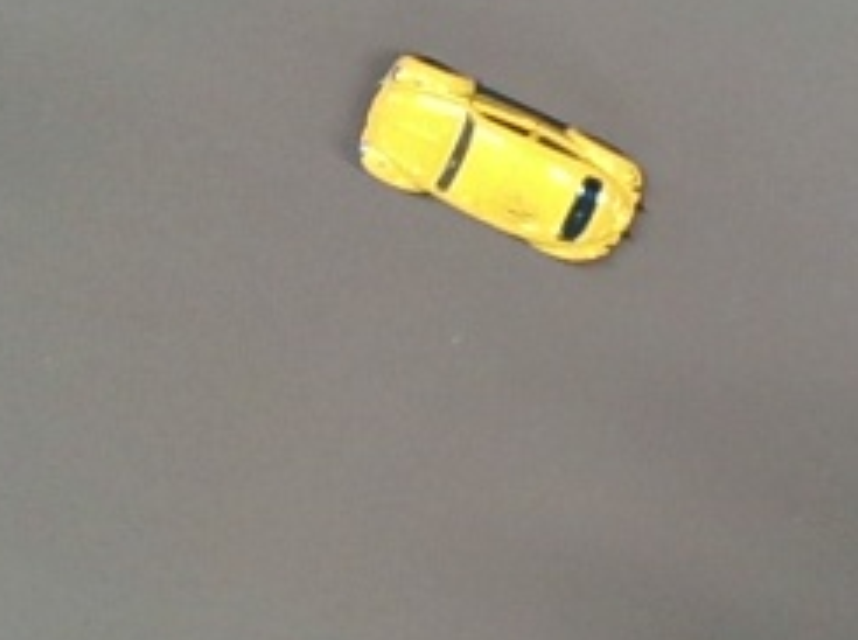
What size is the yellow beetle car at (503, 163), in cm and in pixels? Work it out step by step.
Actual size ≈ 10.7 cm
Opposite edges: (371, 105), (633, 221)
Size in pixels = √((633 − 371)² + (221 − 105)²) = 287 px
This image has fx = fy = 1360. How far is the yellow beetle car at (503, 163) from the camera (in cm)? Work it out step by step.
Depth = focal length × actual size ÷ size in pixels = 1360 × 10.7 ÷ 287 = 50.7 cm
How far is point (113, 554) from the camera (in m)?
0.582
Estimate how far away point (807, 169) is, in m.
0.520
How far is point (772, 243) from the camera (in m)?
0.528
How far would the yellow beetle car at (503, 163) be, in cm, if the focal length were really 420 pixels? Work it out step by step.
Depth = focal length × actual size ÷ size in pixels = 420 × 10.7 ÷ 287 = 15.7 cm
